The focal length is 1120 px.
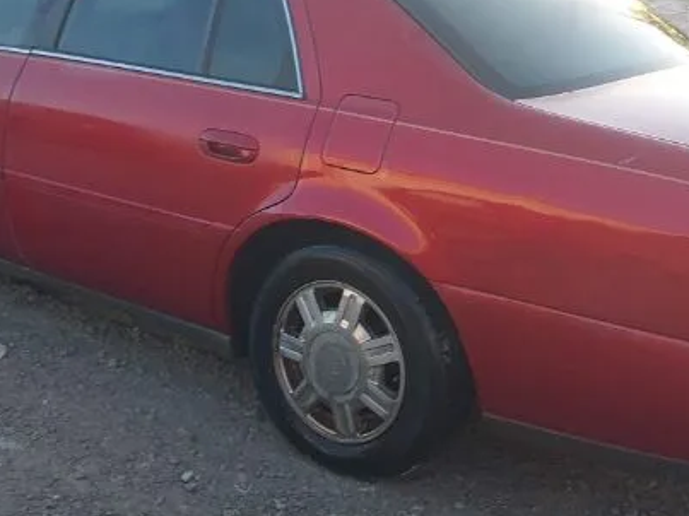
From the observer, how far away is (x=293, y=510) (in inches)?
127

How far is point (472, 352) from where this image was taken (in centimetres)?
299

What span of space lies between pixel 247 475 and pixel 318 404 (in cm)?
30

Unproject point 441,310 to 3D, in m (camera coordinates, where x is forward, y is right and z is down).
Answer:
(3.05, 0.27, 0.14)

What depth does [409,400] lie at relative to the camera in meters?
3.13

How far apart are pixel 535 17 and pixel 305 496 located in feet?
5.38

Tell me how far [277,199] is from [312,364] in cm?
50

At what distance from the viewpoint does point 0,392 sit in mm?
3833

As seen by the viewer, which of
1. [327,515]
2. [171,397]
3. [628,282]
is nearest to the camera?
[628,282]

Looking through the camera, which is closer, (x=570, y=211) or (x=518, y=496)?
(x=570, y=211)

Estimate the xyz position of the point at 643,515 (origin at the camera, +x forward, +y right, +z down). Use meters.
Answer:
(3.24, 0.86, 0.74)

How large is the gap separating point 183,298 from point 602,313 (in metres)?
1.45

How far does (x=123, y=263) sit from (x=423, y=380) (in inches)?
47.2

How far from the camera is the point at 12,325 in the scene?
434 cm

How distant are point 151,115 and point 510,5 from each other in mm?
1192

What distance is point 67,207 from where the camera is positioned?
3.81m

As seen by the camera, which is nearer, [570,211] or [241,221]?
[570,211]

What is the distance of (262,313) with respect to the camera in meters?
3.40

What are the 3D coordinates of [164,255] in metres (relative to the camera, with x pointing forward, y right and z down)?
(3.60, -0.58, -0.01)

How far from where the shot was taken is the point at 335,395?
3.29 m

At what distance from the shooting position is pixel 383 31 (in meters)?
3.19

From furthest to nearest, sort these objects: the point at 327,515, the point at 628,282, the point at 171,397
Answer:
the point at 171,397
the point at 327,515
the point at 628,282

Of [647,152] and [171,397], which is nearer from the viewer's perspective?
[647,152]
